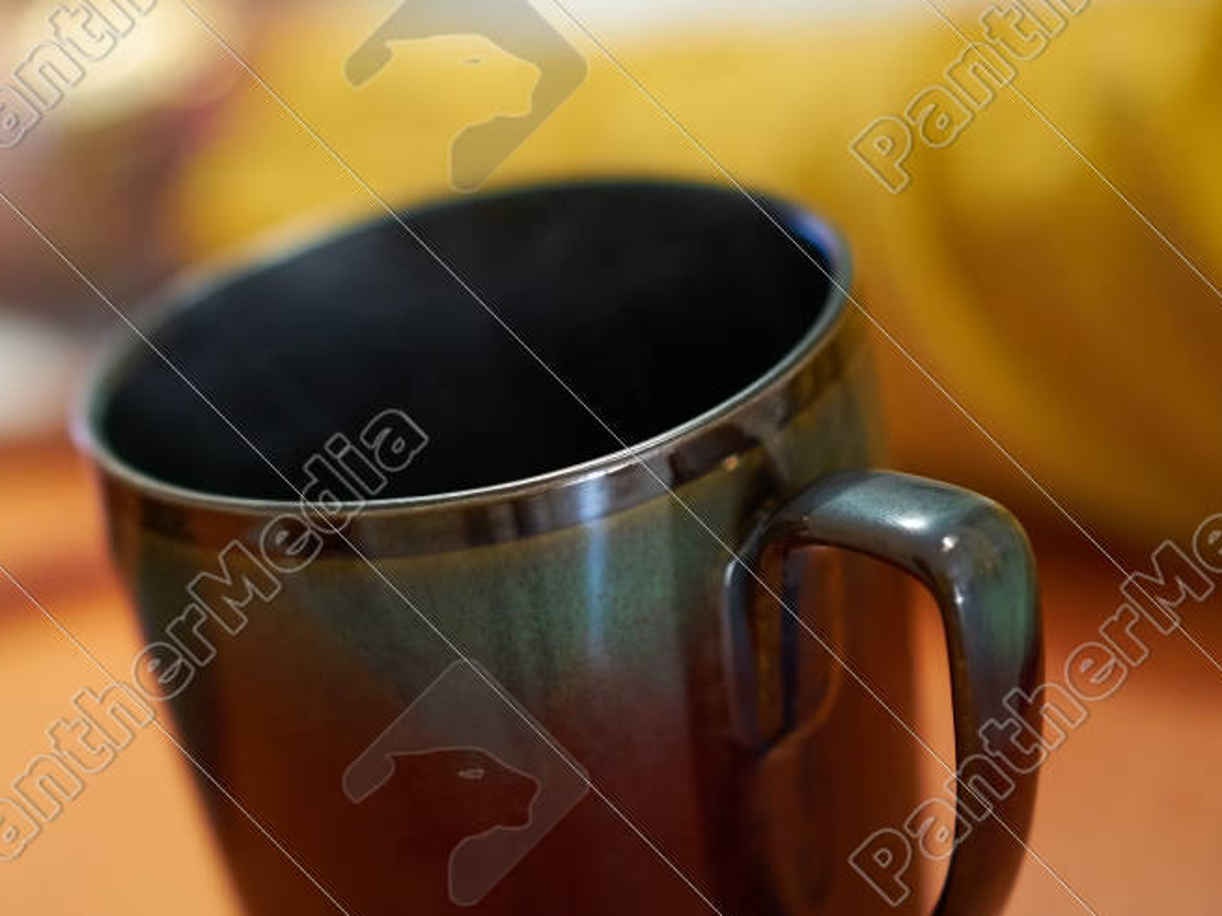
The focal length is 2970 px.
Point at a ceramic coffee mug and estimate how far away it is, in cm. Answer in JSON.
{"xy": [566, 691], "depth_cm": 32.7}
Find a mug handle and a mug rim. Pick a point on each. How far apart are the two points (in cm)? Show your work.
Mug handle: at (976, 698), depth ≈ 31.6 cm
Mug rim: at (523, 489), depth ≈ 31.9 cm
Gap in the image plane ≈ 5.3 cm
Depth gap = 31.9 − 31.6 = 0.3 cm
Total distance = √(gap in the image plane² + depth gap²) = √(5.3² + 0.3²) = 5.3 cm
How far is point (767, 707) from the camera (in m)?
0.334
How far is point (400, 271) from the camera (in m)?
0.401
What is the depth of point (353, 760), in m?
0.336
